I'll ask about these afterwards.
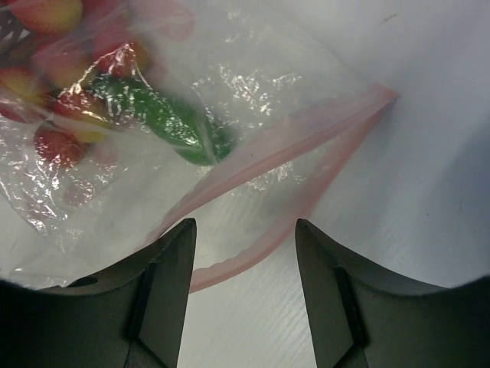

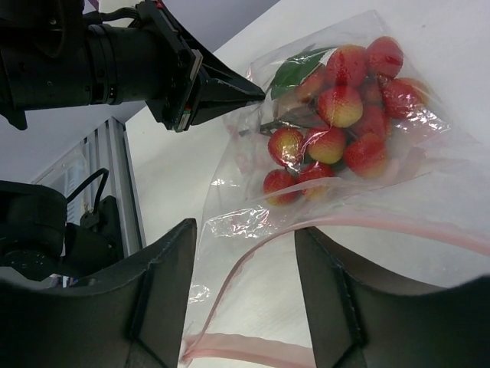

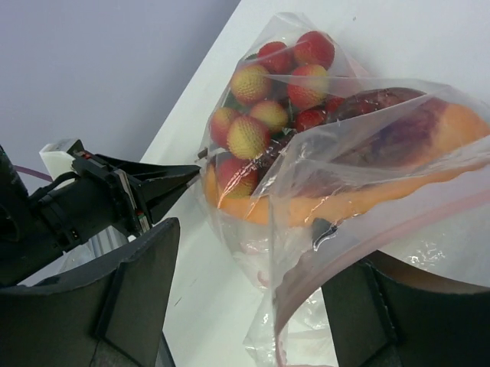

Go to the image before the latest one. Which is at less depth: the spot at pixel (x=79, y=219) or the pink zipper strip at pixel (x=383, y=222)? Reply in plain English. Looking at the spot at pixel (x=79, y=219) and the pink zipper strip at pixel (x=383, y=222), what sits nearer the lens is the pink zipper strip at pixel (x=383, y=222).
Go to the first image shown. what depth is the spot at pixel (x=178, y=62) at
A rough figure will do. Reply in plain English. The distance from the camera to the spot at pixel (x=178, y=62) is 226 mm.
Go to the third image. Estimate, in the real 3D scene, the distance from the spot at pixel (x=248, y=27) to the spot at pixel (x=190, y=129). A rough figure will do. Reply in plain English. Measured point to point, the spot at pixel (x=248, y=27) and the spot at pixel (x=190, y=129) are 176 mm apart.
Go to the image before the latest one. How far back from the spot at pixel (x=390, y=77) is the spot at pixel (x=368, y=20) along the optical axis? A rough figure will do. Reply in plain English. From the viewpoint, the spot at pixel (x=368, y=20) is farther than the spot at pixel (x=390, y=77) by approximately 110 mm.
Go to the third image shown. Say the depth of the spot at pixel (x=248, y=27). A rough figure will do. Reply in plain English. As far as I can tell, the spot at pixel (x=248, y=27) is 448 mm from the camera.
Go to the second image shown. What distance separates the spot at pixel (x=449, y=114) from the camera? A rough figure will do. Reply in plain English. In camera coordinates, the spot at pixel (x=449, y=114) has a depth of 279 mm.
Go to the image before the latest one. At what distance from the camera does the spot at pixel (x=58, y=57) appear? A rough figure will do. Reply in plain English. The depth at the spot at pixel (x=58, y=57) is 188 mm.
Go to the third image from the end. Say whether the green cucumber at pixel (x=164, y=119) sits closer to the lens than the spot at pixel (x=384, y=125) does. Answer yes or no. no
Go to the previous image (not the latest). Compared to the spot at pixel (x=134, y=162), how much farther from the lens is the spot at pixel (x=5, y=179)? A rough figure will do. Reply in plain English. The additional distance from the camera to the spot at pixel (x=5, y=179), beyond the spot at pixel (x=134, y=162), is 140 mm.
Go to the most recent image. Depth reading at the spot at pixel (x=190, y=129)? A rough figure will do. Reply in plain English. The spot at pixel (x=190, y=129) sits 468 mm from the camera.
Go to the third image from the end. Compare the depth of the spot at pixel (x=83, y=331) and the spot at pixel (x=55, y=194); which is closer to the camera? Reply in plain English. Between the spot at pixel (x=83, y=331) and the spot at pixel (x=55, y=194), the one more in the foreground is the spot at pixel (x=83, y=331).
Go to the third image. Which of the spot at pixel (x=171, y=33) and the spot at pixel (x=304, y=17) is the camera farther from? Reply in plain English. Between the spot at pixel (x=171, y=33) and the spot at pixel (x=304, y=17), the object deeper in the scene is the spot at pixel (x=171, y=33).
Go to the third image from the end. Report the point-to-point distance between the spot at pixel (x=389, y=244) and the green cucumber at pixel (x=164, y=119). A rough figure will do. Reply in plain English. The vector from the spot at pixel (x=389, y=244) to the green cucumber at pixel (x=164, y=119) has a length of 171 mm.
